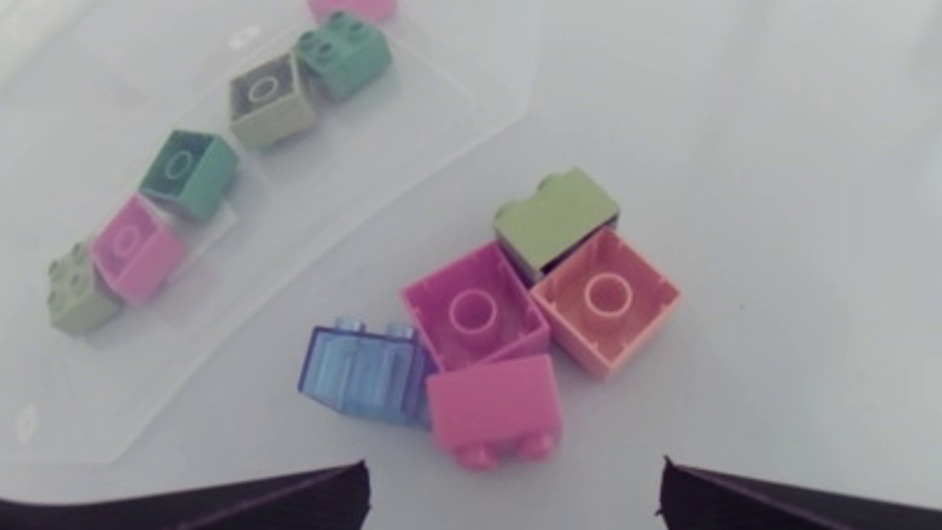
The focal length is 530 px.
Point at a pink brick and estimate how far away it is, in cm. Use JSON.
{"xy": [496, 403], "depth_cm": 12.8}
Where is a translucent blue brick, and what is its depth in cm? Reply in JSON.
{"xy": [366, 368], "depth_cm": 13.6}
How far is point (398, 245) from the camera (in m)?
0.179
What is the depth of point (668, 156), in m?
0.183
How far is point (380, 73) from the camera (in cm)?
20.6
